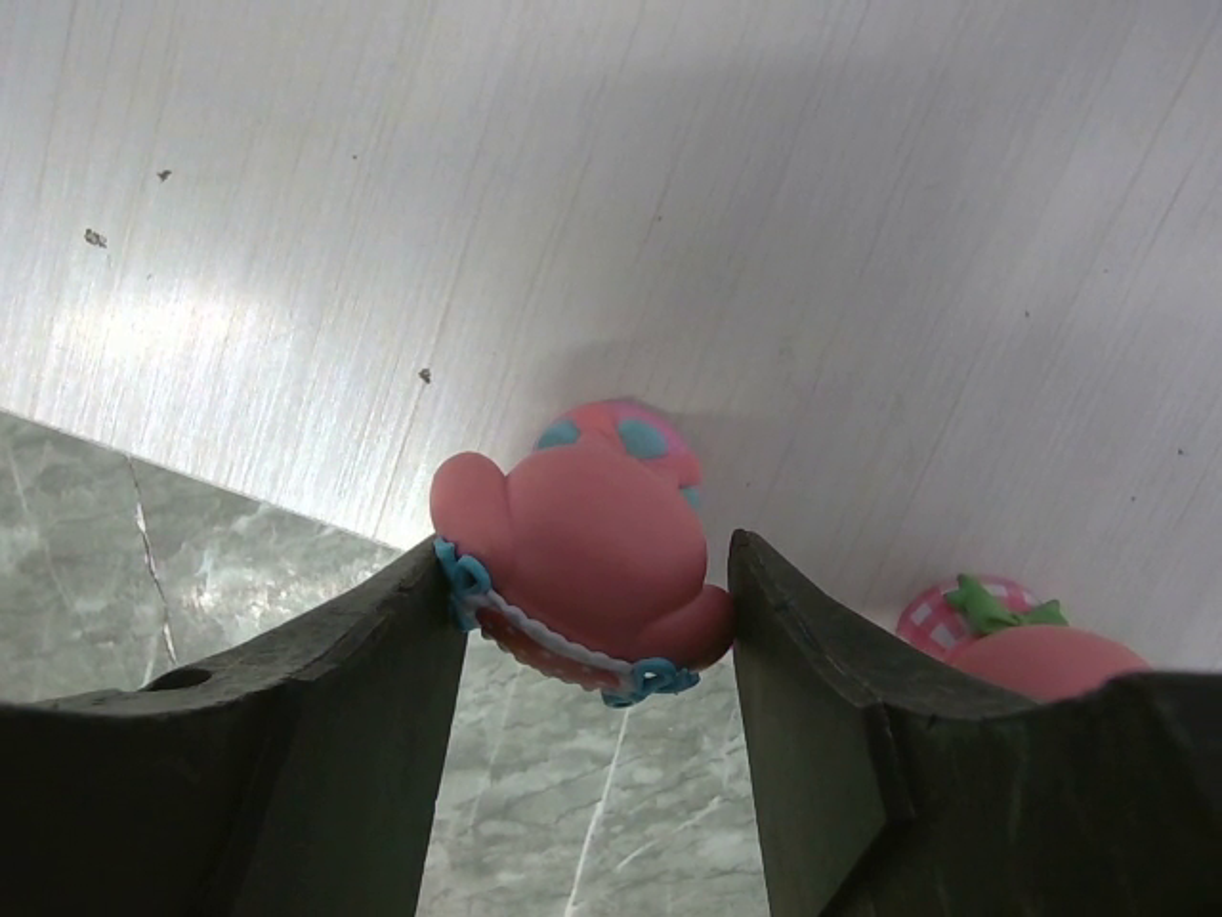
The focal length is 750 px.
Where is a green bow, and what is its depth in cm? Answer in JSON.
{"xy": [986, 612], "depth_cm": 15.9}
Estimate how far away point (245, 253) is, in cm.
15.8
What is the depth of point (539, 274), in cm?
16.0
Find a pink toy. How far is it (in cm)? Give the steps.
Position in the image: (575, 554)
Endpoints: (453, 595), (702, 530)
Apparent size = sqrt((702 - 453)**2 + (595 - 530)**2) = 257 px
Actual size ~ 4.3 cm
Depth = focal length * actual size / apparent size = 750 * 4.3 / 257 = 12.5 cm
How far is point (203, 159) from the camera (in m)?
0.15
